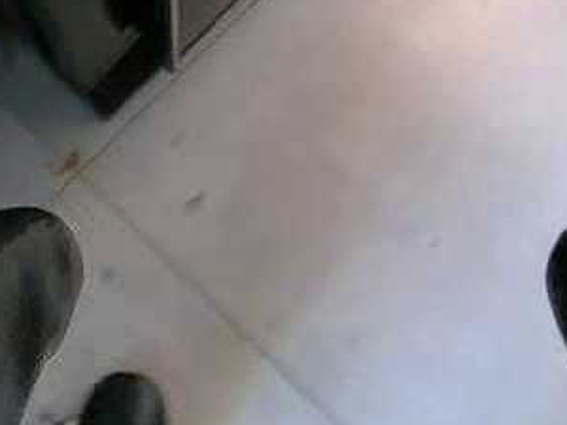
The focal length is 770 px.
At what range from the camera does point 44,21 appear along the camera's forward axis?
18.74 inches

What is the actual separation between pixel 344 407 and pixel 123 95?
0.320 meters

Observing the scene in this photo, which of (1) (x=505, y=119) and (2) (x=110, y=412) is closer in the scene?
(2) (x=110, y=412)

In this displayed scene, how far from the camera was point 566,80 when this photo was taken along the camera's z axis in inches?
28.08

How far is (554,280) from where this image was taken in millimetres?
107

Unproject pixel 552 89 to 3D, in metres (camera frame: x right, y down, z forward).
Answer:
(0.246, -0.113, 0.710)

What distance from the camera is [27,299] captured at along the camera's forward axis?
3.54 inches

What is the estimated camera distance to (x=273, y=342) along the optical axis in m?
0.659

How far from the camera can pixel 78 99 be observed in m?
0.664

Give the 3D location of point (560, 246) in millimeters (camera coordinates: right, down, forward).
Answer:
(37, 4, 105)

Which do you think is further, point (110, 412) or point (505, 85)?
point (505, 85)

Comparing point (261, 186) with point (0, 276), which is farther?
point (261, 186)

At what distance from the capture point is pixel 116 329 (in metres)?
0.649

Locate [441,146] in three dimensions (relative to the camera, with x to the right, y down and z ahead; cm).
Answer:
(14.0, -6.0, 69.0)

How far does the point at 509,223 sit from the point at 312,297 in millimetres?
186

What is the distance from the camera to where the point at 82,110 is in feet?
2.178

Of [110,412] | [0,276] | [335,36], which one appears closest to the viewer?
[0,276]

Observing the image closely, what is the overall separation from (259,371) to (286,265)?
9.2 centimetres

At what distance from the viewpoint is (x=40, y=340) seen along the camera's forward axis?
9.7 cm

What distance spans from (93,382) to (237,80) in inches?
11.28

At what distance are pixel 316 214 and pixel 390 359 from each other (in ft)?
0.451

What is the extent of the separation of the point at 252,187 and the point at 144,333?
0.155 meters

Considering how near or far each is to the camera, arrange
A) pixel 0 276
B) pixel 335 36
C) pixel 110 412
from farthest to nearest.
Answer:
pixel 335 36, pixel 110 412, pixel 0 276
